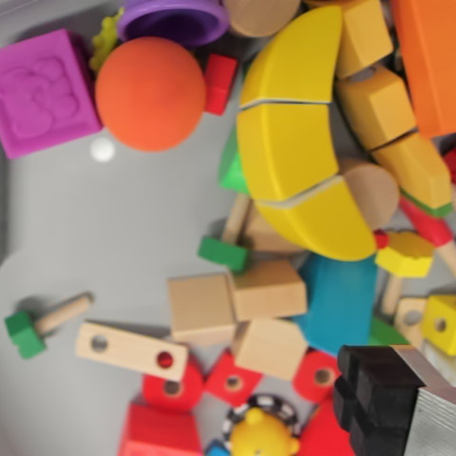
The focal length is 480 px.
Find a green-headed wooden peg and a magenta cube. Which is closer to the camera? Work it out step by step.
Green-headed wooden peg: at (46, 325), depth ≈ 33.2 cm
Magenta cube: at (36, 91), depth ≈ 24.8 cm
Depths: 24.8 < 33.2
Closer to the camera: magenta cube
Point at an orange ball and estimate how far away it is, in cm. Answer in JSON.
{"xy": [150, 93], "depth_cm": 23.7}
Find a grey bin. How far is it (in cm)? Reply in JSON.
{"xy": [92, 248], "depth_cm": 33.2}
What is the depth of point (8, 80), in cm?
24.6
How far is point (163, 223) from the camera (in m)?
0.329
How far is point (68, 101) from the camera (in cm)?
25.0
